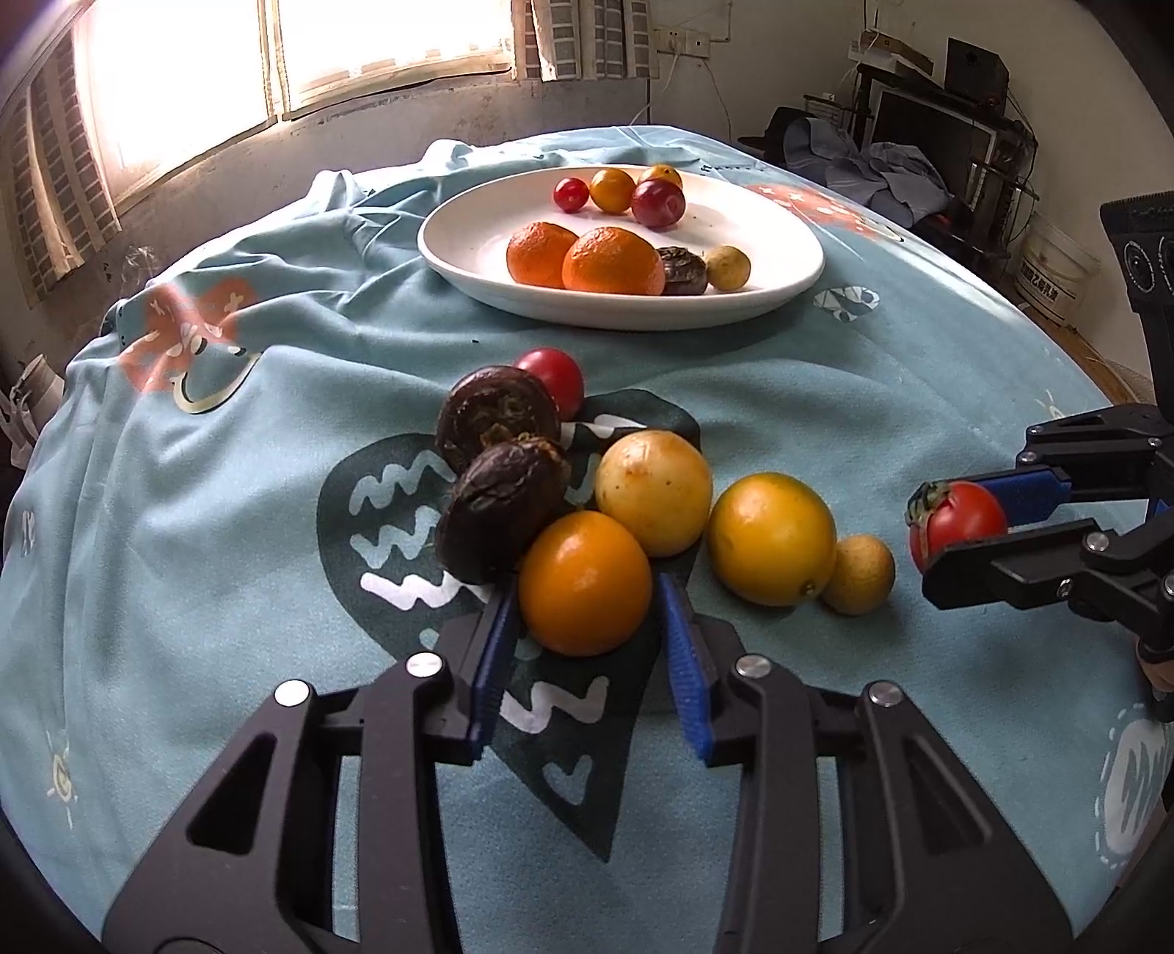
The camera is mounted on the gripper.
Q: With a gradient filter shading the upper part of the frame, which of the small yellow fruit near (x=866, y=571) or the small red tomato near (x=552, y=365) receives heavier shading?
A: the small red tomato
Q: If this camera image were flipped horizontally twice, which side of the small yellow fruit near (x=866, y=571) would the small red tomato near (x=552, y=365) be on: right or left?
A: left
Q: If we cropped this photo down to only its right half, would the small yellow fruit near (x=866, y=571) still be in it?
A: yes
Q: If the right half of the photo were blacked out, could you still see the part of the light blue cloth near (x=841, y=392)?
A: no
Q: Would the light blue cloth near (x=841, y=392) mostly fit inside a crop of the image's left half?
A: no
